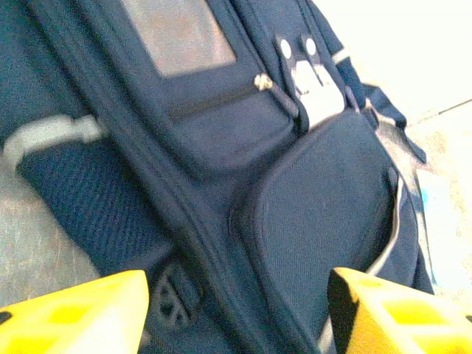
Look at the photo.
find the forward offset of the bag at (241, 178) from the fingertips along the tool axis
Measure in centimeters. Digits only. 9.5
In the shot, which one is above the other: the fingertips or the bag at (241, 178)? the bag at (241, 178)
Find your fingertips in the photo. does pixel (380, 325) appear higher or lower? lower
